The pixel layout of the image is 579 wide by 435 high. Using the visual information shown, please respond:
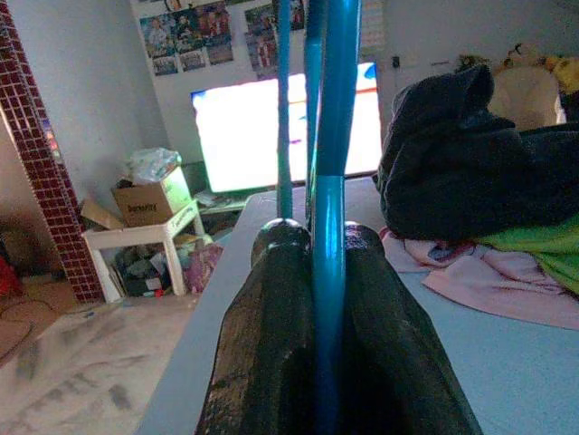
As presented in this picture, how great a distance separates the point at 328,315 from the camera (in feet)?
0.21

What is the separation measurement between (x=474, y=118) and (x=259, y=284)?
0.35 m

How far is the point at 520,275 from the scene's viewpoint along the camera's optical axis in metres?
0.28

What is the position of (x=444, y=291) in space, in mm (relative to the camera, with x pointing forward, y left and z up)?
(289, -119, -60)

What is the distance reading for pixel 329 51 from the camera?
66mm

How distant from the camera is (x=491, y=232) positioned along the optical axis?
0.33 metres

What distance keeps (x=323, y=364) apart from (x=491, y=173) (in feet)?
1.04

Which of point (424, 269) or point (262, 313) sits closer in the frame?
point (262, 313)

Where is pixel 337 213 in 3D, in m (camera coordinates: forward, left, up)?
(0.070, -0.009, 0.000)

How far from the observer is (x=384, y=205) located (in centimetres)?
38.8

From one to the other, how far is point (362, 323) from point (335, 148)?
1.23 inches

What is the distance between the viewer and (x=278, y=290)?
64 mm

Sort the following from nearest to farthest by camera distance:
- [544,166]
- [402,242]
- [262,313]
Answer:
[262,313], [544,166], [402,242]

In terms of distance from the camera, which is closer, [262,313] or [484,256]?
[262,313]

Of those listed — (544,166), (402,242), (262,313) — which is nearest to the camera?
(262,313)

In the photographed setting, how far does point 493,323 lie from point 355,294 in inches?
9.28

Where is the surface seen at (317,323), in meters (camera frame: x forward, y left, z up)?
(0.065, -0.004, -0.019)

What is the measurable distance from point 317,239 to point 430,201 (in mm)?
301

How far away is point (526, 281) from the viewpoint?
0.28 metres

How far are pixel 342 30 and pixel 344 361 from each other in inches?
2.28

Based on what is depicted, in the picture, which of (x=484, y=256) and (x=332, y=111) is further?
(x=484, y=256)

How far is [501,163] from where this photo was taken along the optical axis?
31.8 cm

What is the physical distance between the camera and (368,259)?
2.85 inches
